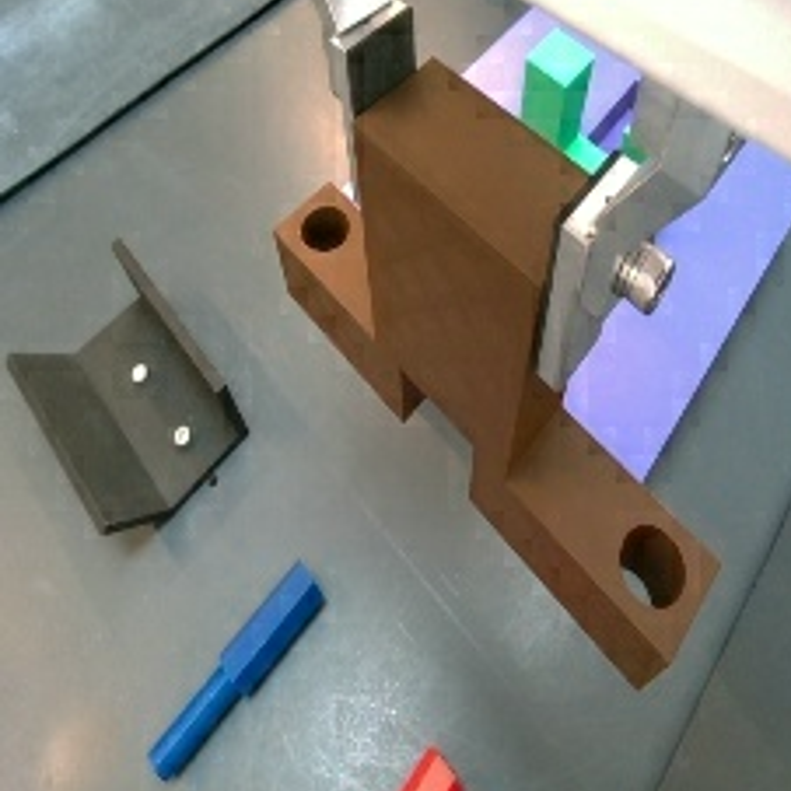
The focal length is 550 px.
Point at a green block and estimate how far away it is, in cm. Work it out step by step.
Pixel: (558, 68)
Opposite edges: (525, 81), (586, 94)
Apparent size = √((586 − 525)² + (94 − 81)²) = 62 px
Physical size ≈ 3.8 cm
Depth = focal length × physical size ÷ apparent size = 550 × 3.8 ÷ 62 = 33.7 cm
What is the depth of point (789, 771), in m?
0.24
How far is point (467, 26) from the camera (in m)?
0.51
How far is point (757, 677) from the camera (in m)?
0.27
